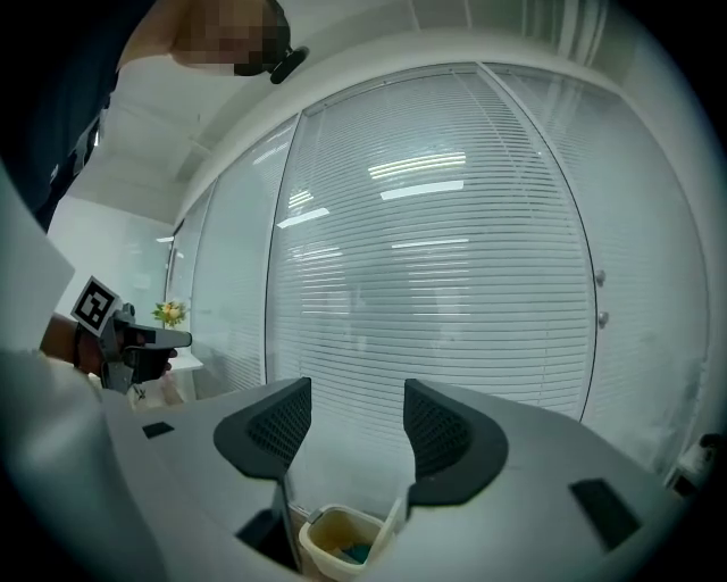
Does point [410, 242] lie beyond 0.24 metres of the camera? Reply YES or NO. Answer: YES
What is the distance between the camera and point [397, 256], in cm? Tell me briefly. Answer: The range from the camera to point [397, 256] is 42 centimetres.
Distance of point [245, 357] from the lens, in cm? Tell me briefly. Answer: The z-distance from the camera to point [245, 357] is 64 centimetres.
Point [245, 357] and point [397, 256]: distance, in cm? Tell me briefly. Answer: Point [245, 357] and point [397, 256] sit about 75 centimetres from each other.
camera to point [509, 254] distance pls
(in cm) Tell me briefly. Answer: Along the camera's viewing axis, point [509, 254] is 32 centimetres out.
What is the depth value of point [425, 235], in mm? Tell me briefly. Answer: Looking through the camera, point [425, 235] is about 400 millimetres away.
